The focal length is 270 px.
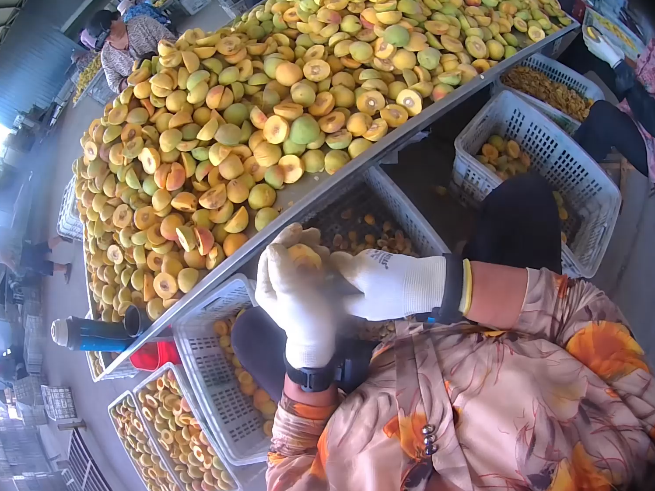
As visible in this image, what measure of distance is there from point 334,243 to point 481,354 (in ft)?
2.399

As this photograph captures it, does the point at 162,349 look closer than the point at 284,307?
No

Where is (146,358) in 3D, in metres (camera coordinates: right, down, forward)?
(-0.758, 0.476, 0.875)

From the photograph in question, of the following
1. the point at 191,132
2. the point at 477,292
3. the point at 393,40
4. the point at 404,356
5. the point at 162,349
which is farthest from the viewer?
the point at 162,349

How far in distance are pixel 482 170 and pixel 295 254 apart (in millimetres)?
568

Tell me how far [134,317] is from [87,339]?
0.556ft

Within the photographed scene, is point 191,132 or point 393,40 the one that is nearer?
point 393,40

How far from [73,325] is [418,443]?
0.809 m

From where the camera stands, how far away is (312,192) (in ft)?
1.719

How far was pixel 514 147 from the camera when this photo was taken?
763 mm

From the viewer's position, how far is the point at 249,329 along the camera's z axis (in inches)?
17.15

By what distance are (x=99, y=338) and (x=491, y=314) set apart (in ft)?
2.895

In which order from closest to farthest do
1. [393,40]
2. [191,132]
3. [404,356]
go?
[404,356], [393,40], [191,132]

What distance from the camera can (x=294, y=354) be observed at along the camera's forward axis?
0.995 ft

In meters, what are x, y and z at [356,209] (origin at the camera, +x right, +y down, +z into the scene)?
(0.101, -0.126, 0.942)

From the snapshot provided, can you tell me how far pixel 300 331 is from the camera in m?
0.288

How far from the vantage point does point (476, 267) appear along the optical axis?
25.8 centimetres

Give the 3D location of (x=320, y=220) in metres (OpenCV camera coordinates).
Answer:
(-0.027, -0.094, 1.004)

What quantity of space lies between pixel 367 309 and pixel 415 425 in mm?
137

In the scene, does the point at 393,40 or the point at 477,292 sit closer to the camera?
the point at 477,292

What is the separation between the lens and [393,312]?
0.280 metres

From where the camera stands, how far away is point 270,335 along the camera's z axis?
0.429 m

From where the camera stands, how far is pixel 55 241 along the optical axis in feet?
4.965
